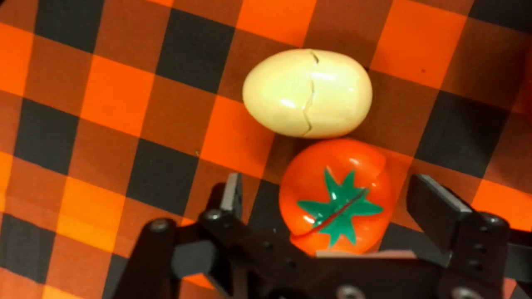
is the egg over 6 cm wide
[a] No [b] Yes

[a] No

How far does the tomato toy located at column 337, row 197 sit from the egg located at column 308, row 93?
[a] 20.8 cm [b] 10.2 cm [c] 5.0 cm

[c] 5.0 cm

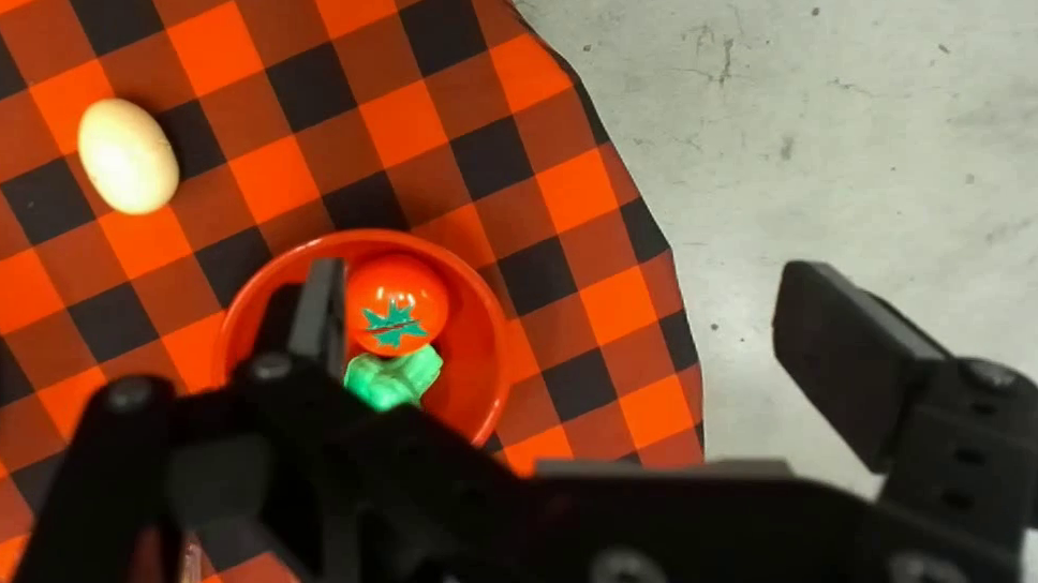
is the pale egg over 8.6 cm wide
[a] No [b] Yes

[a] No

